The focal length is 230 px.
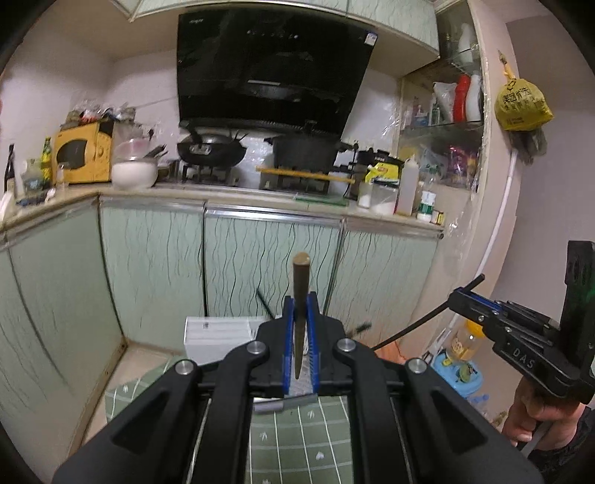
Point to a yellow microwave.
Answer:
(84,152)

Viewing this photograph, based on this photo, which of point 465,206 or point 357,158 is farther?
point 357,158

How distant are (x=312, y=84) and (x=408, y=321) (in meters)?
1.18

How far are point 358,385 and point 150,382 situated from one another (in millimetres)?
491

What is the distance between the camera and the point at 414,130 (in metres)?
1.02

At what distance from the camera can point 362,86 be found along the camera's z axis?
1.06 m

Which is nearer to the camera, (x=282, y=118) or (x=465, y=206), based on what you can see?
(x=465, y=206)

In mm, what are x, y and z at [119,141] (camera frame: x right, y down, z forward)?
(-830, -493, 736)

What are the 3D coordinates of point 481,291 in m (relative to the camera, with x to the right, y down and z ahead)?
(0.745, 0.177, 0.697)

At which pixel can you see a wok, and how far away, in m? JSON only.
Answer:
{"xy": [212, 146], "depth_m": 0.763}

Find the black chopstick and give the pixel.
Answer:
(417, 328)

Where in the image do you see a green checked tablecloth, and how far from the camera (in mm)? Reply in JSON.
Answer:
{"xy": [298, 428], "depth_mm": 330}

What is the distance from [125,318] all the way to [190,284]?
41.4cm

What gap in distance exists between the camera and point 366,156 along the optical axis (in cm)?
101.1

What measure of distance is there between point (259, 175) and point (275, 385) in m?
1.24

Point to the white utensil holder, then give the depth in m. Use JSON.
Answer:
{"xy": [219, 333], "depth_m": 0.315}

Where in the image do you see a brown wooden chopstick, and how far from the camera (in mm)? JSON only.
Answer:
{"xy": [300, 271], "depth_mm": 95}

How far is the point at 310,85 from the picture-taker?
2.851 ft

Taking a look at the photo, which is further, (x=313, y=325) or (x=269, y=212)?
(x=269, y=212)

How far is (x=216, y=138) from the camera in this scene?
0.77 m

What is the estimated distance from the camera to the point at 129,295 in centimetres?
72.6

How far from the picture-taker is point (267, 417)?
0.34 meters

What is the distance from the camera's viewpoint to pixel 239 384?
0.191ft
